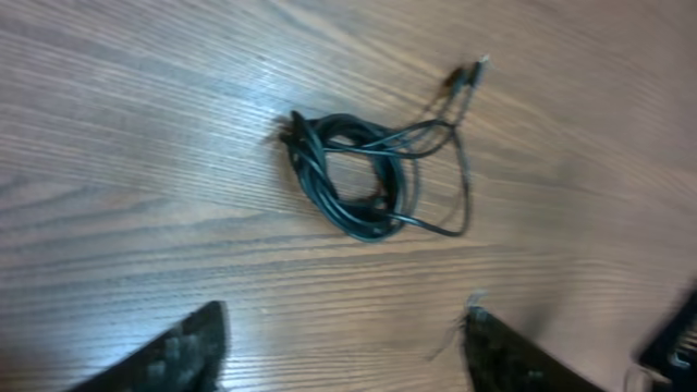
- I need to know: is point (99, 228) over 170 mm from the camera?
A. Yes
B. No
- A. Yes
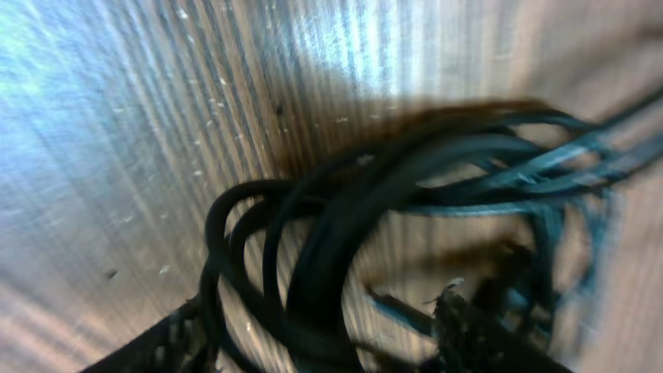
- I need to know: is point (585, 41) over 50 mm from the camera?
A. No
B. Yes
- B. Yes
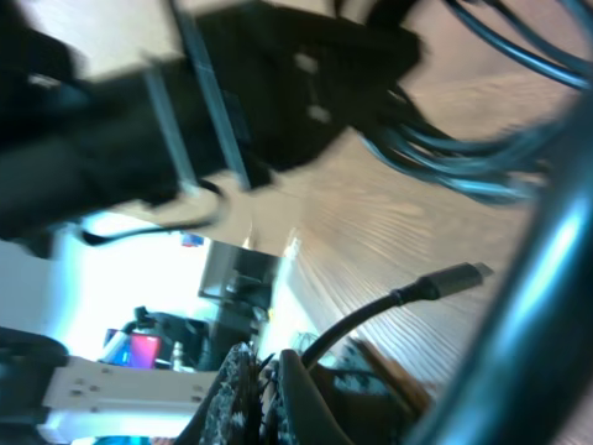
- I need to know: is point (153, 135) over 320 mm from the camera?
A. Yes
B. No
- B. No
